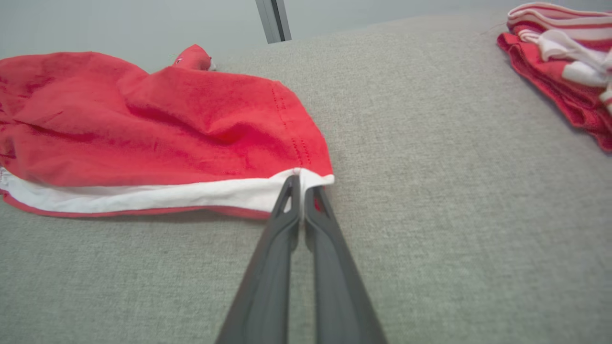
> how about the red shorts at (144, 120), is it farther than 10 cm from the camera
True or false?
true
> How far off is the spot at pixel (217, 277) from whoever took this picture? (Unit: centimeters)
11.7 cm
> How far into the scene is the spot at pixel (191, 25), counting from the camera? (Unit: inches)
23.0 in
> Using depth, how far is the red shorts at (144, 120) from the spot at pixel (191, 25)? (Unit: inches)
21.7 in
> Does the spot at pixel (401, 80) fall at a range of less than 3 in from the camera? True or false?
false
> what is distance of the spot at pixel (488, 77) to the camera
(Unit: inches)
7.0 in
